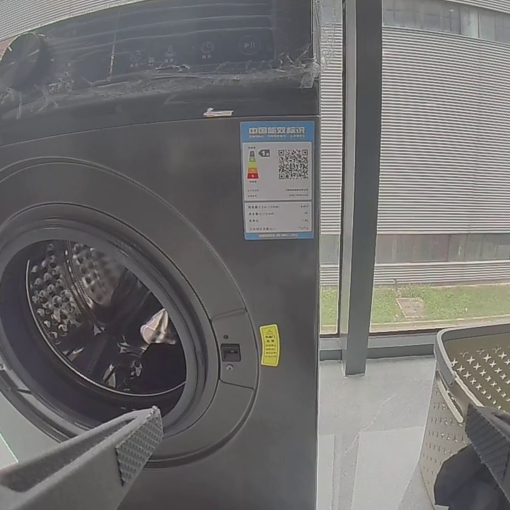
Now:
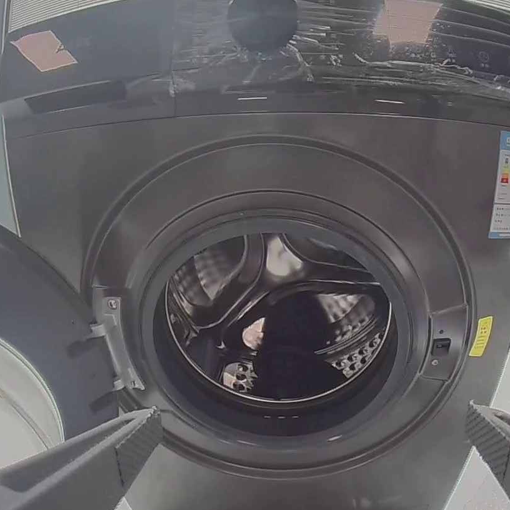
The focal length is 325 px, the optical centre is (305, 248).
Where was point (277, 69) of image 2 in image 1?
[33, 103]
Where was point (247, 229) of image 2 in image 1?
[39, 236]
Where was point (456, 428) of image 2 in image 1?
[280, 437]
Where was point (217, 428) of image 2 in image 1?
[65, 410]
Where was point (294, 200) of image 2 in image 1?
[66, 210]
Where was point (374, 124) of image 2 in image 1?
[108, 136]
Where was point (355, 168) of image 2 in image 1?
[102, 179]
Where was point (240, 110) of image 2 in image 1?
[18, 140]
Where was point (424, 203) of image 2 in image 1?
[166, 206]
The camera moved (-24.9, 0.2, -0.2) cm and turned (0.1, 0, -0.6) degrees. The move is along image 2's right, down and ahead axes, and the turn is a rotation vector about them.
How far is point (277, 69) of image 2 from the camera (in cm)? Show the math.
In image 1: (33, 103)
Lens distortion: too large to triangulate
Depth by eye: about 25.3 cm
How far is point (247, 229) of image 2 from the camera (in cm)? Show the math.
In image 1: (39, 236)
Lens distortion: too large to triangulate
Depth by eye: about 31.3 cm
